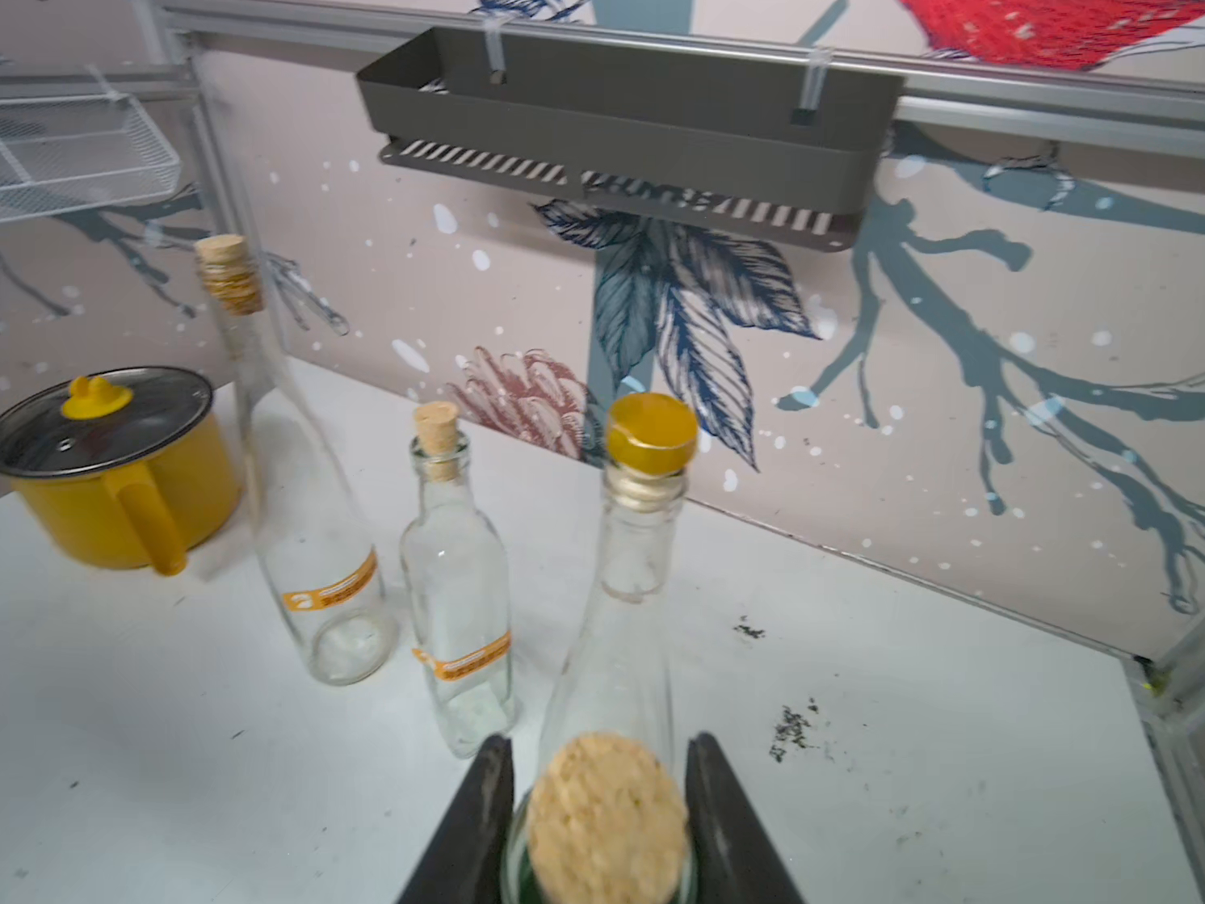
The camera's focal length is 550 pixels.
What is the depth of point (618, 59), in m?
0.446
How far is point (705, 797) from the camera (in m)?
0.079
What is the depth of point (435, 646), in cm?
33.7
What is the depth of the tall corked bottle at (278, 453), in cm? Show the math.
Actual size ≈ 32.3 cm
Edges: (199, 241), (363, 677)
Size in pixels = sqrt((363 - 199)^2 + (677 - 241)^2) = 466 px
Distance = focal length * actual size / size in pixels = 550 * 32.3 / 466 = 38.1 cm
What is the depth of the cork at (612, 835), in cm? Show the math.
Actual size ≈ 2.1 cm
Edges: (527, 838), (686, 833)
Size in pixels = sqrt((686 - 527)^2 + (838 - 833)^2) = 159 px
Distance = focal length * actual size / size in pixels = 550 * 2.1 / 159 = 7.3 cm
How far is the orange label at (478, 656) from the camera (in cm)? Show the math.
Actual size ≈ 5.1 cm
Edges: (426, 665), (507, 652)
Size in pixels = sqrt((507 - 426)^2 + (665 - 652)^2) = 82 px
Distance = focal length * actual size / size in pixels = 550 * 5.1 / 82 = 34.2 cm
